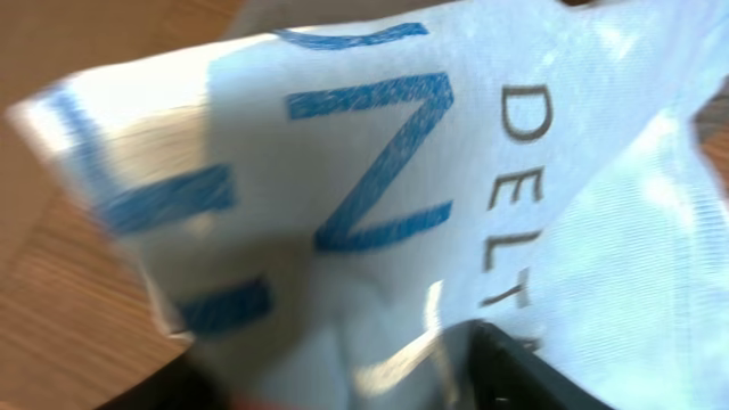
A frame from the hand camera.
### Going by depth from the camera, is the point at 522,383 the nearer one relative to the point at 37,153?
Yes

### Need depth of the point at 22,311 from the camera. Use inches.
Around 10.3 in

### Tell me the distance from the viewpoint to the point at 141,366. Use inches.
Around 9.9 in

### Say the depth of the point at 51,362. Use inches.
Around 10.0 in

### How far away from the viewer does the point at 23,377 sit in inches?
Around 10.0 in

